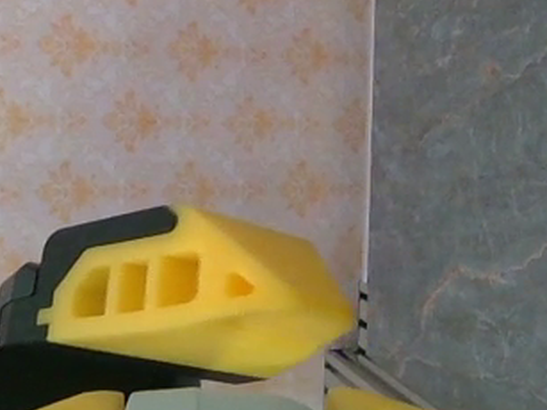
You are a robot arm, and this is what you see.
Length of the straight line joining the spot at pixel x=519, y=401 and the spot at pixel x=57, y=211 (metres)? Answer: 0.435 m.
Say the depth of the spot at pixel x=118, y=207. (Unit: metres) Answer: 0.690 m.
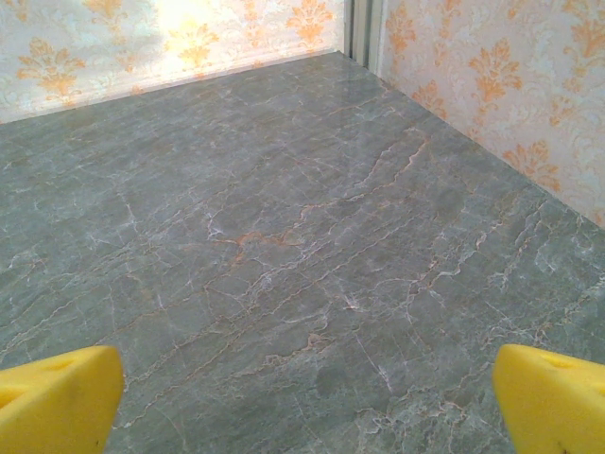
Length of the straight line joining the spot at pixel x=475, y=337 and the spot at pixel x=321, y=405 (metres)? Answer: 0.083 m.
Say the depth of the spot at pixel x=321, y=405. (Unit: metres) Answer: 0.162 m.
